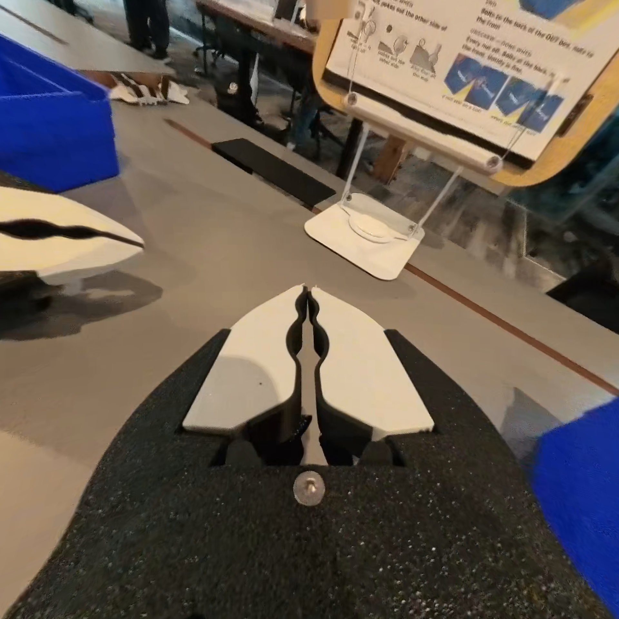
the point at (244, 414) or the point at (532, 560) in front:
The point at (532, 560).
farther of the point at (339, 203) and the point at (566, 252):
The point at (566, 252).
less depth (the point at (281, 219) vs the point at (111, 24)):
The point at (281, 219).
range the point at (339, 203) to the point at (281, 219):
14 centimetres.
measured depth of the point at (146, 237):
32 centimetres.
